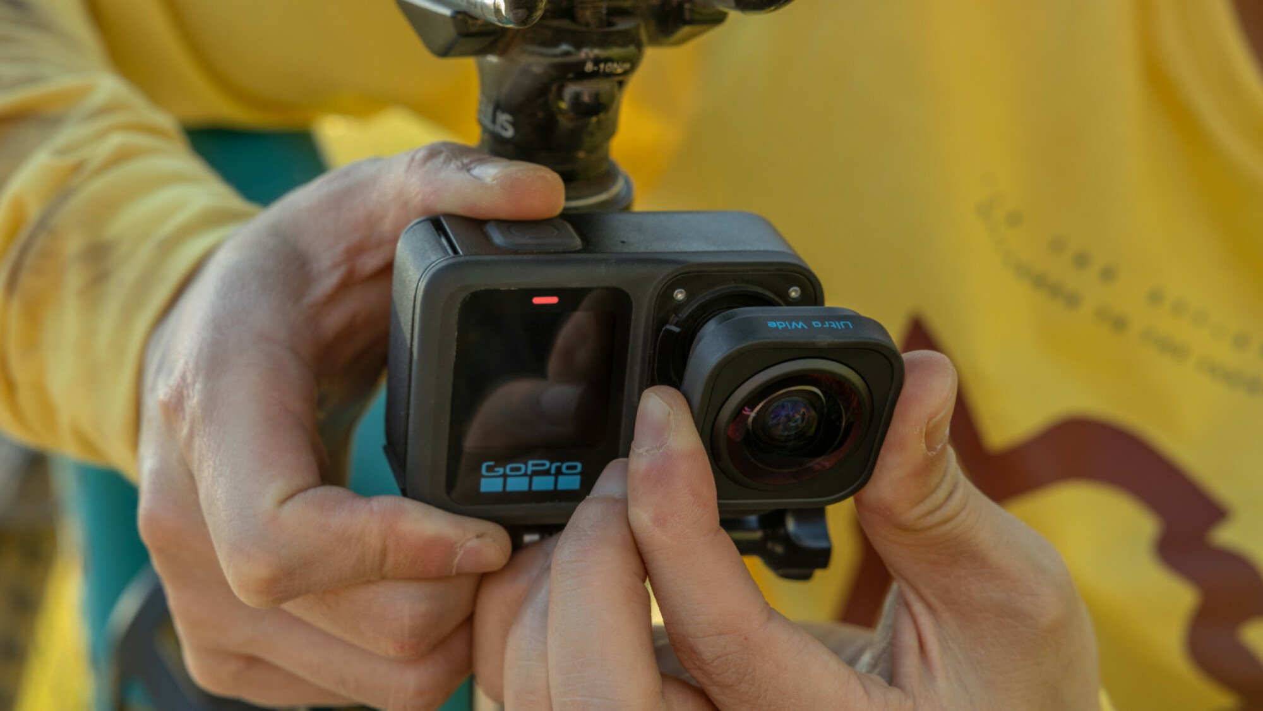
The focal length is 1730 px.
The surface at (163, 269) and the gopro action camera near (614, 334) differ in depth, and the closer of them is the gopro action camera near (614, 334).
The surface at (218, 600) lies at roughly 13 inches from the camera.
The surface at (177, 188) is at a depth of 15 inches.
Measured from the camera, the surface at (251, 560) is 12 inches away.
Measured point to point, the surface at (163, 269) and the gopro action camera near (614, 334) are 5 inches apart.
